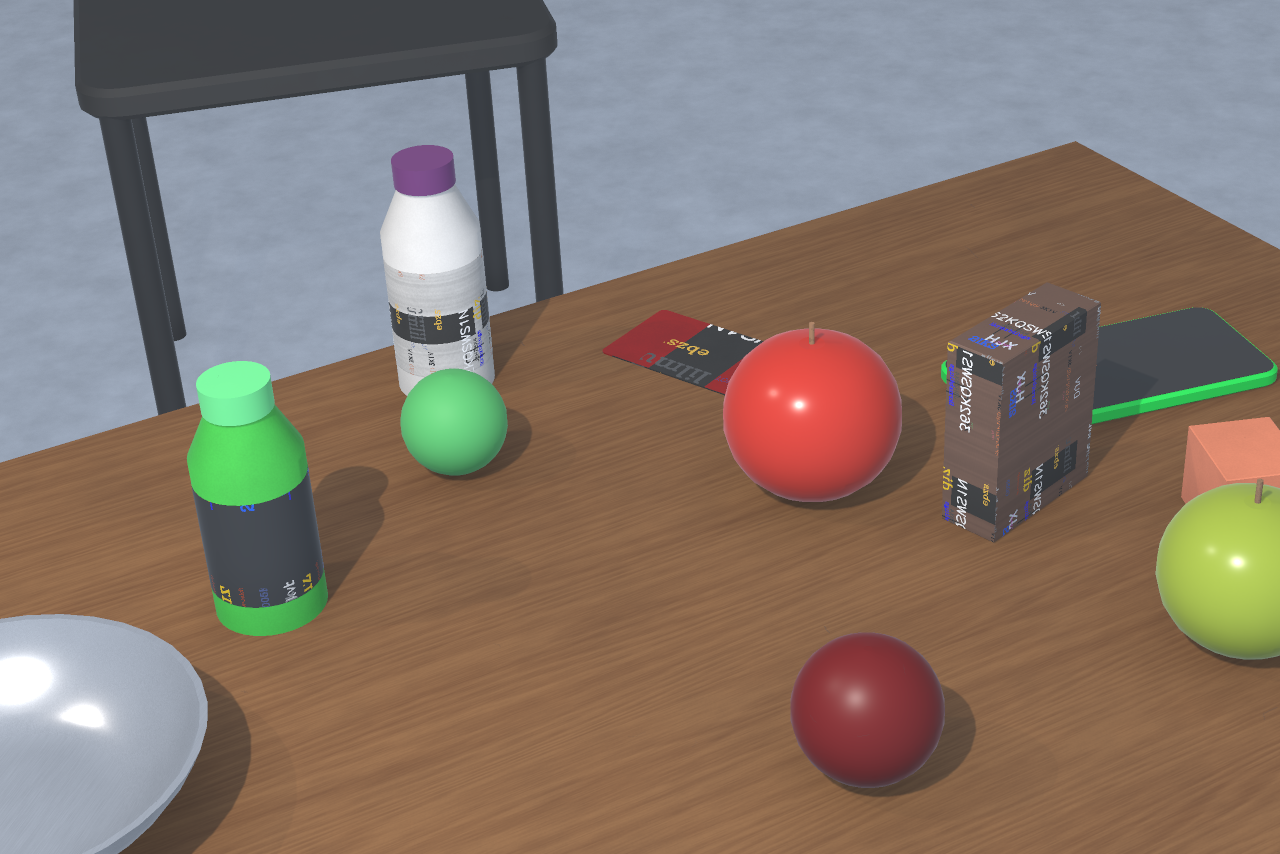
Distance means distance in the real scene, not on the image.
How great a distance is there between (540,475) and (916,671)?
0.27 metres

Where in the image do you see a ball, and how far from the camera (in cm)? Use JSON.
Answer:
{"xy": [454, 422], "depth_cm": 95.2}

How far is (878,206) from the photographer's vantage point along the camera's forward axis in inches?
47.47

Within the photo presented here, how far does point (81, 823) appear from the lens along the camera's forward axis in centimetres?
78.4

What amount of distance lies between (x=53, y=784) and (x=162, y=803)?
3.26 inches

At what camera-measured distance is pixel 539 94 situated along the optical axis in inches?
76.19

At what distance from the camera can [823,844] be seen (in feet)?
2.50

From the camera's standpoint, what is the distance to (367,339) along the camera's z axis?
2377 millimetres

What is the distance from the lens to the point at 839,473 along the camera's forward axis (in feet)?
3.00

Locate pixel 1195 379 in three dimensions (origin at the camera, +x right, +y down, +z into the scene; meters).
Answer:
(0.269, -0.023, 1.010)

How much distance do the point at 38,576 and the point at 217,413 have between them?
0.15 metres

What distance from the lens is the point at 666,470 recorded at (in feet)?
3.21

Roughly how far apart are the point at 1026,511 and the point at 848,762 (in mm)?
212

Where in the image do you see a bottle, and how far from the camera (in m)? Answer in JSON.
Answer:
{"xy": [254, 505], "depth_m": 0.850}

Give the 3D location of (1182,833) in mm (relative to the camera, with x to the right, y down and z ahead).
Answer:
(197, 148, 757)

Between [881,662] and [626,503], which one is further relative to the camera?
[626,503]

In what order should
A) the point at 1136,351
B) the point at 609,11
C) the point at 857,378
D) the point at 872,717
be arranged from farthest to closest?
the point at 609,11, the point at 1136,351, the point at 857,378, the point at 872,717

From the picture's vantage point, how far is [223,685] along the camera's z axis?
2.813 ft

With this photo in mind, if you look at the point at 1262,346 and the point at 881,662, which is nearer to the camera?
the point at 881,662
